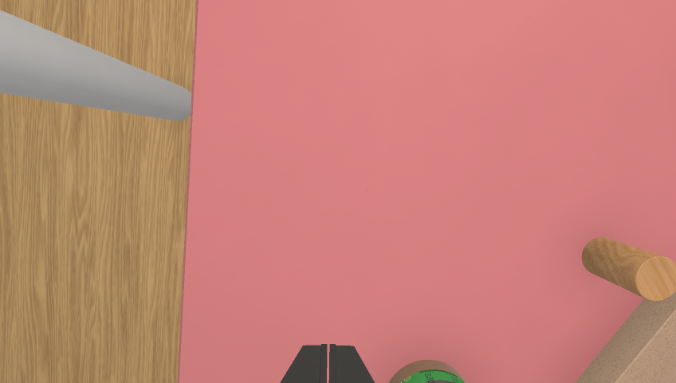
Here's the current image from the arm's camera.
Of the cylinder at (630, 268) and pixel (605, 197), which sits deeper in the scene?
Answer:
pixel (605, 197)
Are the camera and pixel (77, 352) separated by more than 2000 mm? Reply YES or NO.
Answer:
NO
Estimate the distance between the camera and pixel (143, 325). Measure in mm.
Answer:
approximately 1213 mm
Which of these is closer to the viewer: pixel (442, 77) or pixel (133, 242)?
Answer:
pixel (442, 77)
So how far away from us is pixel (210, 159) in this picture? Measure in mm.
Answer:
approximately 318 mm
